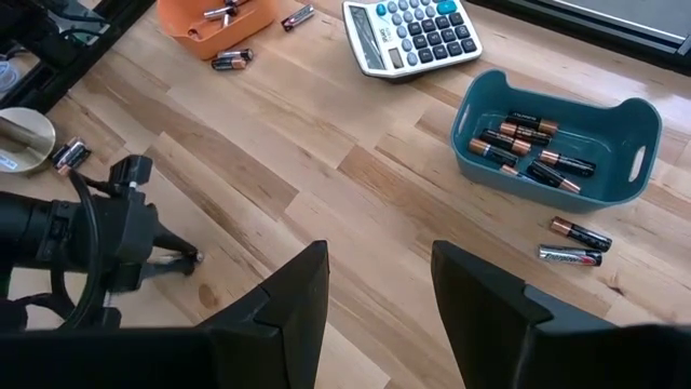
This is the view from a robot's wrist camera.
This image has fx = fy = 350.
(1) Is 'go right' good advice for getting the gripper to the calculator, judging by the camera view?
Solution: yes
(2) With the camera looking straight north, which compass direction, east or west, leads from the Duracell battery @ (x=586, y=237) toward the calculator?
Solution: west
